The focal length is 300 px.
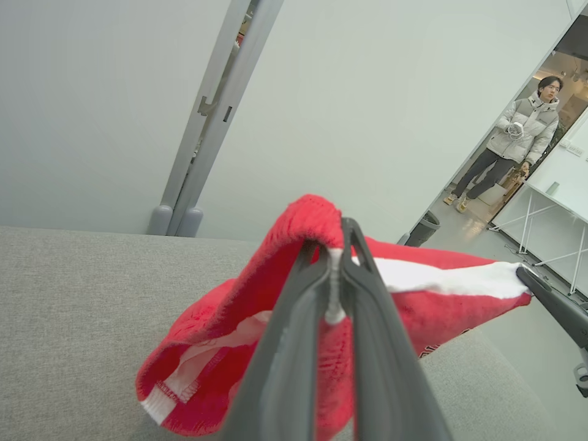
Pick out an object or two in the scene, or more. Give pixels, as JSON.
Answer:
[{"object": "person", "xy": [511, 143]}]

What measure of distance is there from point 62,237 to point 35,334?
139 mm

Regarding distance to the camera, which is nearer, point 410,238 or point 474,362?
point 474,362

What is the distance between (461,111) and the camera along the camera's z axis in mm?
943

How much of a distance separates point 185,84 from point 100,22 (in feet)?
0.482

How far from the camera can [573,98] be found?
10.771 ft

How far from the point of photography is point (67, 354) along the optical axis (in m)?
0.259

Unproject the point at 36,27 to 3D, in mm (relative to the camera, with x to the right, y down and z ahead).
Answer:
(-363, -272, 424)

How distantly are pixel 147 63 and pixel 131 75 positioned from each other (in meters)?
0.033

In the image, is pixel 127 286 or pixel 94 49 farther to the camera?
pixel 94 49

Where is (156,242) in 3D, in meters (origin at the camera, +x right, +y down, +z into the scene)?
(-0.185, 0.030, 0.424)

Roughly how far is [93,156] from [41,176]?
0.300ft

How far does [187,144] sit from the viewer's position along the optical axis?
2.078ft

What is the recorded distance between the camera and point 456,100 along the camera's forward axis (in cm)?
89.8

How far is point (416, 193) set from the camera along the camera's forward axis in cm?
113.7

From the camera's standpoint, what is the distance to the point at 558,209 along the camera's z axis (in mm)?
3475

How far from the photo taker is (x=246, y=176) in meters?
0.746

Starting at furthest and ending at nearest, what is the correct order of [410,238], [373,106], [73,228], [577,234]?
[577,234] → [410,238] → [373,106] → [73,228]
